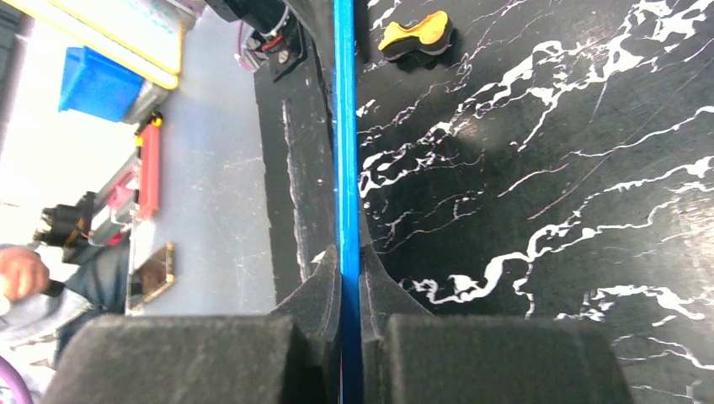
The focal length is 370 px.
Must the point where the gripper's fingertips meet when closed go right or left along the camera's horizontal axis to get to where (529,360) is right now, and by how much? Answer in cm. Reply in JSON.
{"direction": "right", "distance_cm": 2.3}

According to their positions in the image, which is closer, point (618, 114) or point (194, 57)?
point (618, 114)

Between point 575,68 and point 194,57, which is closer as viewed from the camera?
point 575,68

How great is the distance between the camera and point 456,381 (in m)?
0.031

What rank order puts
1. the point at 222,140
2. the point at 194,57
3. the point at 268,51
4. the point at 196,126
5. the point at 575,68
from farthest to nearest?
the point at 194,57
the point at 196,126
the point at 222,140
the point at 268,51
the point at 575,68

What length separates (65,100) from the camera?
0.741 m

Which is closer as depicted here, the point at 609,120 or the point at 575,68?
the point at 609,120

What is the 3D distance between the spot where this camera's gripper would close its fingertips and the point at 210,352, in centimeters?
11.7

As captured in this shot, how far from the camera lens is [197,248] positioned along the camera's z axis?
584 millimetres

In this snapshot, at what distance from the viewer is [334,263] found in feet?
0.385

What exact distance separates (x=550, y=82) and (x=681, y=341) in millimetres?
192

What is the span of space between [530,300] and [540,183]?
86 mm

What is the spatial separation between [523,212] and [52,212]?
3.478 ft

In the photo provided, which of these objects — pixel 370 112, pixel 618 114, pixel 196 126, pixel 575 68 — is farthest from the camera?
pixel 196 126

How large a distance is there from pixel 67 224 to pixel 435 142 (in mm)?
969

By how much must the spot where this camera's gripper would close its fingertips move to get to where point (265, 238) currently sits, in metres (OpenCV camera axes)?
(-0.111, 0.025, 0.323)

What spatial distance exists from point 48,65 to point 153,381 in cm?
295.1

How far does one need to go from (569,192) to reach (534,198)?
0.078ft

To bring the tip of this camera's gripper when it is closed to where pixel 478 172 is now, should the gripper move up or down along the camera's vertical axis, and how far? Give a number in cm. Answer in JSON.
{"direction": "up", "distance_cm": 4.6}

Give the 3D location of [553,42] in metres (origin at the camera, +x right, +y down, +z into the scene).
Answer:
(0.155, -0.129, 0.285)

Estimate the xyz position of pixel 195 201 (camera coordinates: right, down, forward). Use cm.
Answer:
(-27.8, -0.7, 62.4)

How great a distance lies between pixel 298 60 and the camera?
1.651 ft

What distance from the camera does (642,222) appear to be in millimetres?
227

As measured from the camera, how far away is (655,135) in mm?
232

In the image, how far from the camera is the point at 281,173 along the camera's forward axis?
0.477 metres

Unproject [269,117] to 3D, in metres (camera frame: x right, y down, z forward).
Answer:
(-0.126, -0.127, 0.525)

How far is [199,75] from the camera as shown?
723 millimetres
